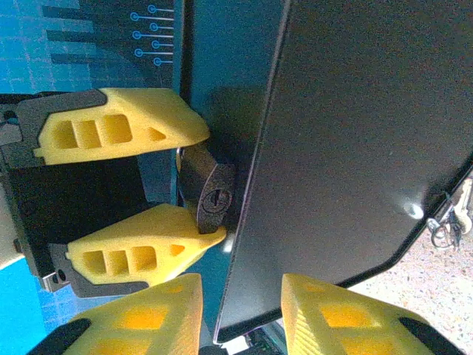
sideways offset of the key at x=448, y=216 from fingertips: right: 15.0 cm
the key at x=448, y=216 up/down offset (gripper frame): down: 4.2 cm
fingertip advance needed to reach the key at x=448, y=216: 10.6 cm
